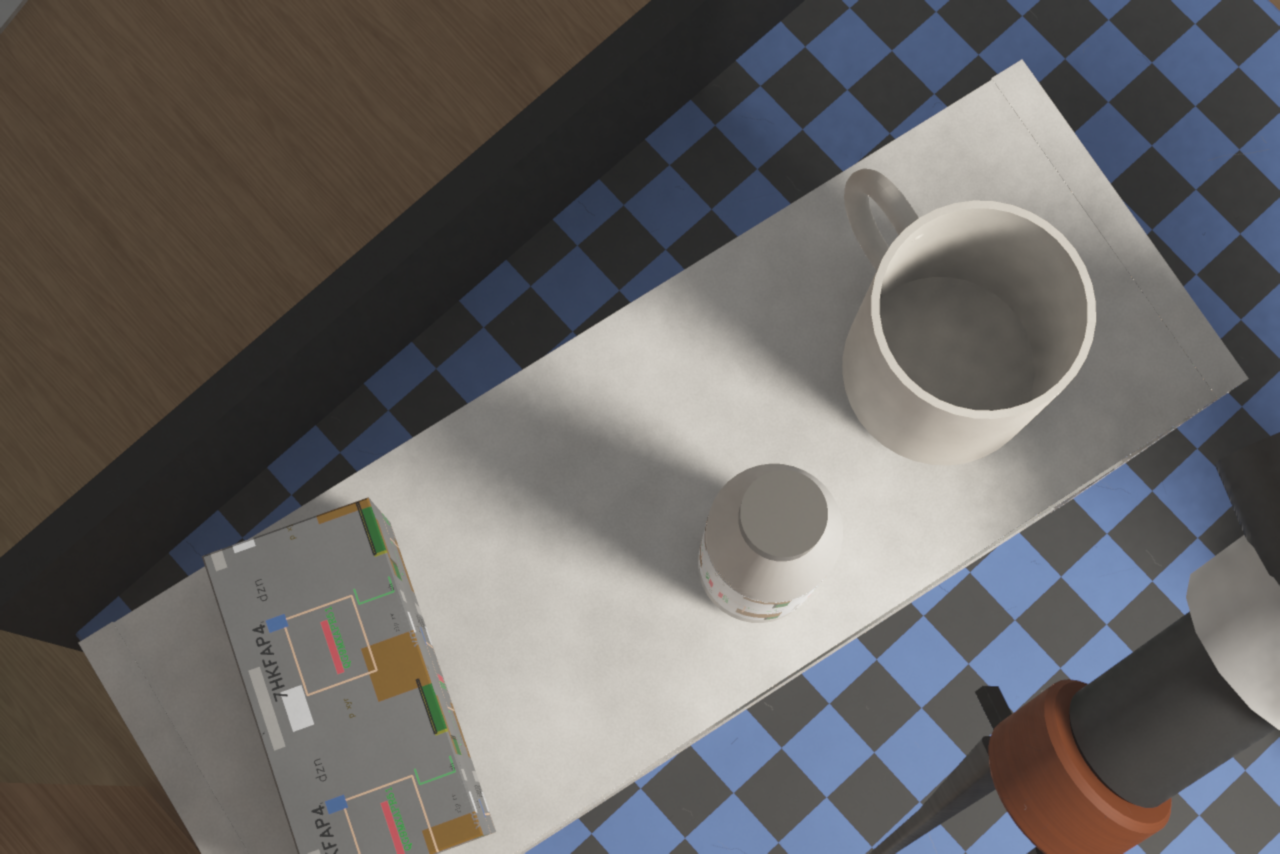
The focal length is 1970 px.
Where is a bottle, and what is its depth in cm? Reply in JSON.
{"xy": [768, 542], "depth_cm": 66.9}
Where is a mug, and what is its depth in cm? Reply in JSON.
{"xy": [961, 323], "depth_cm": 82.8}
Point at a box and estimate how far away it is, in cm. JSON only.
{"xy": [347, 688], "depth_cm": 73.2}
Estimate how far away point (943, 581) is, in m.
1.147
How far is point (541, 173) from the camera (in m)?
1.096
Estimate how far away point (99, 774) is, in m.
1.792
